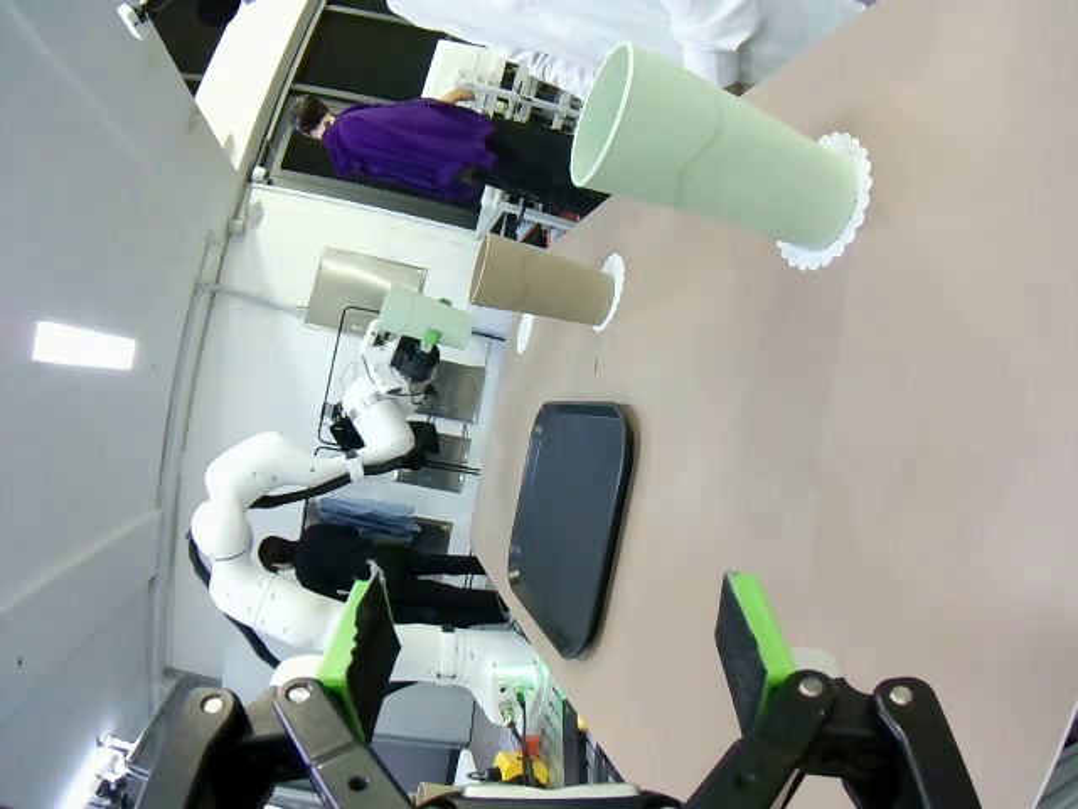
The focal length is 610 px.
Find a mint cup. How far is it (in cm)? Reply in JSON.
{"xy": [664, 139], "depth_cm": 27.7}
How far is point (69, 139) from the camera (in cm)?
182.8
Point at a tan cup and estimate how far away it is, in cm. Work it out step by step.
Position in the image: (517, 277)
Opposite edges: (537, 313), (549, 252)
Span in the image = sqrt((549 - 537)^2 + (313 - 252)^2) = 62 px
Physical span: about 7.1 cm
Depth = focal length * physical span / span in the image = 610 * 7.1 / 62 = 69.9 cm
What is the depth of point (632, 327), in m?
0.62
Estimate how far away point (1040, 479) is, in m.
0.18
